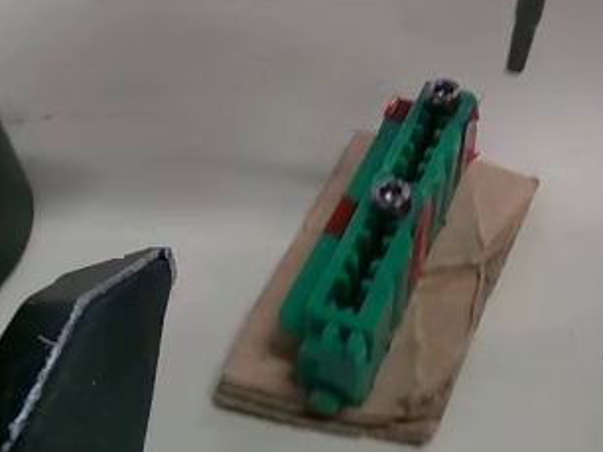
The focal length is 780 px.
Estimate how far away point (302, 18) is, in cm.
15.0
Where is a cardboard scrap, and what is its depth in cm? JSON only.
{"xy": [404, 409], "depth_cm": 9.3}
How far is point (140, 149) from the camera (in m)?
0.13
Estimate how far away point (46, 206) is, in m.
0.12
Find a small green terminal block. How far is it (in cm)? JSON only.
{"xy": [343, 306], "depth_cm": 9.2}
